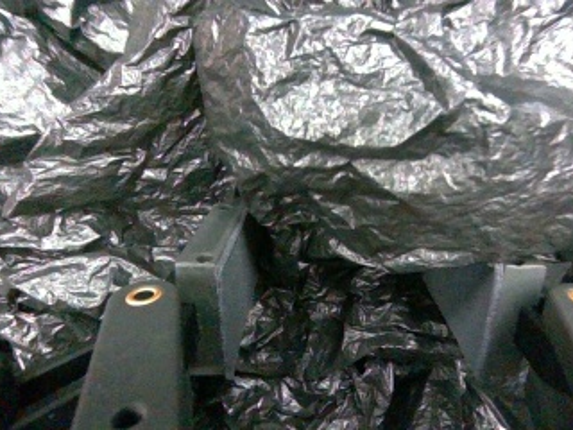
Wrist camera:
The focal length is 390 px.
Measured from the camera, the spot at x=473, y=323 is 8 cm away.
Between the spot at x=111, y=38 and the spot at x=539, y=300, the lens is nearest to the spot at x=539, y=300.
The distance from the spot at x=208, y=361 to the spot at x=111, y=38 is 8 cm.
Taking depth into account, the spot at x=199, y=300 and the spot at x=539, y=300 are 7 cm apart.
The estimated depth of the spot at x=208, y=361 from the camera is 8 cm.
